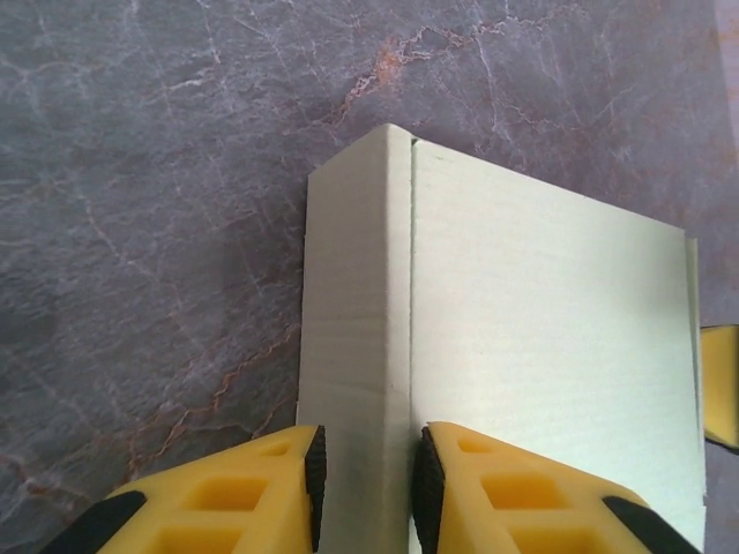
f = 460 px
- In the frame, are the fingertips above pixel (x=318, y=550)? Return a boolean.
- True.
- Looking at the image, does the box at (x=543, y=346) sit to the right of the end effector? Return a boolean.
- True
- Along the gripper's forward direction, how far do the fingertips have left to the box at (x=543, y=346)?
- 3 cm.
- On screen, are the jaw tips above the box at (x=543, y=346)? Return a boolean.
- False.
